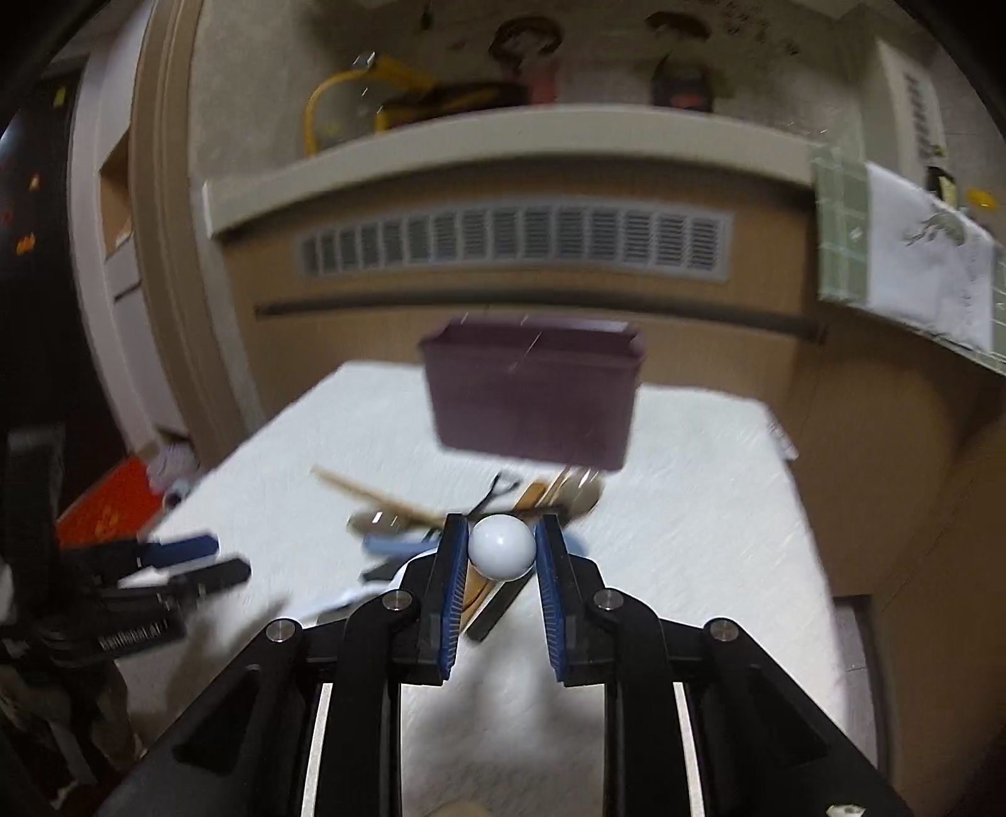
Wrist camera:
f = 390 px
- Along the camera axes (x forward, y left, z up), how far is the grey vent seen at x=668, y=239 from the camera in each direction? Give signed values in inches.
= (14.1, -7.2, 8.0)
